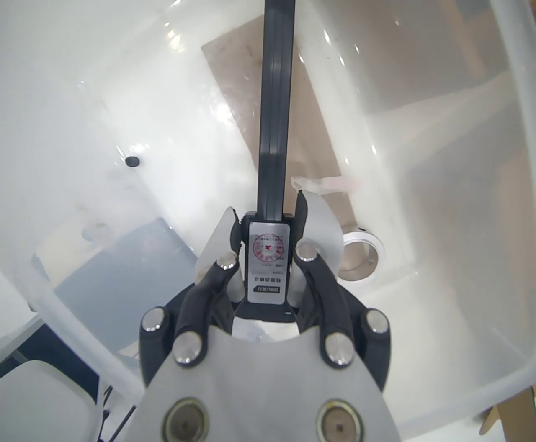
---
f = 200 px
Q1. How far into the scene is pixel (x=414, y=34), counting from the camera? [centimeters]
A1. 12.3 cm

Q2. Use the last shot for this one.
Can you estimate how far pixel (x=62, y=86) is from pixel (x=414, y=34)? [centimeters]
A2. 25.0 cm

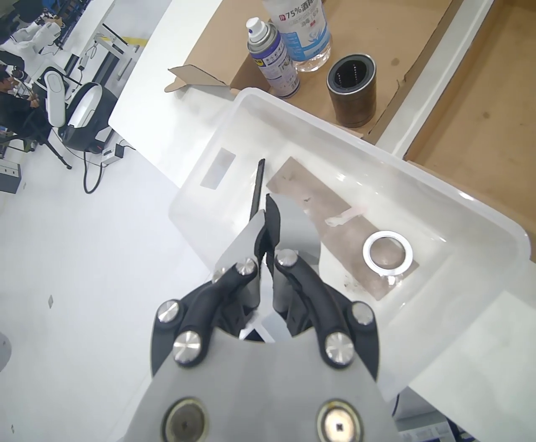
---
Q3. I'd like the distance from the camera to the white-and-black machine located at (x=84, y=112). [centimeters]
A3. 185.1 cm

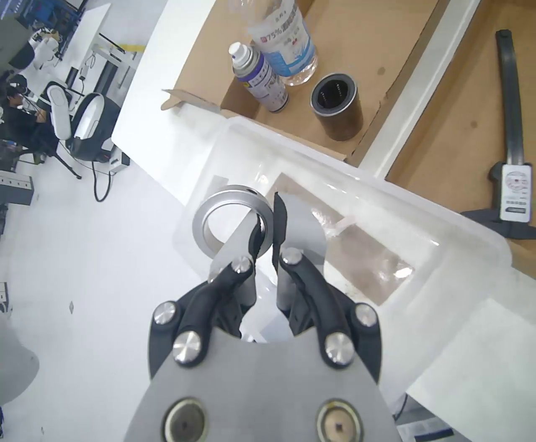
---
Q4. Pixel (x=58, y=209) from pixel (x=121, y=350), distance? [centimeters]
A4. 255.2 cm

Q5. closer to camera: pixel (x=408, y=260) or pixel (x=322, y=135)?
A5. Pixel (x=408, y=260)

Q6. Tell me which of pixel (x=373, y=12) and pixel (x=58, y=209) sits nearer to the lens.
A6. Pixel (x=373, y=12)

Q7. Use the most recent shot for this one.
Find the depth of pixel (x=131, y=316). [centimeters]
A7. 168.2 cm

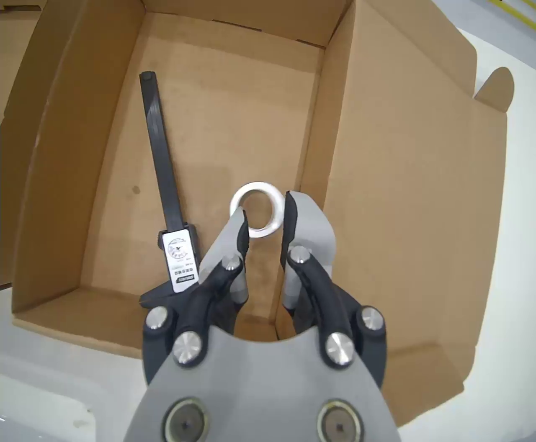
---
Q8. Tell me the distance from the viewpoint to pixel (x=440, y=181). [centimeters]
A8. 19.2 cm

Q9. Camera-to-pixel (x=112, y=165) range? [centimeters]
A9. 19.5 cm

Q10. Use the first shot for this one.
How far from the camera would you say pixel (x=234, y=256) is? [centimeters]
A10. 8.7 cm

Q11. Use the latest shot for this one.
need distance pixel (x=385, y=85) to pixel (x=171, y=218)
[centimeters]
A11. 22.2 cm

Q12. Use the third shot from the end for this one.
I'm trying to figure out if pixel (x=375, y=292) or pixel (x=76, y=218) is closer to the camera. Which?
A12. Pixel (x=375, y=292)

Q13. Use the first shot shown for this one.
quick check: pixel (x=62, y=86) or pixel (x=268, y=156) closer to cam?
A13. Pixel (x=268, y=156)

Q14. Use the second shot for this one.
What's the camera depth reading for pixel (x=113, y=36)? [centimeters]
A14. 210.0 cm

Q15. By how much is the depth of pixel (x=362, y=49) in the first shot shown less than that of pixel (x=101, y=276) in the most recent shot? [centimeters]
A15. 6.6 cm

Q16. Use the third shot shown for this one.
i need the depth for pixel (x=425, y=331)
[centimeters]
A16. 21.1 cm

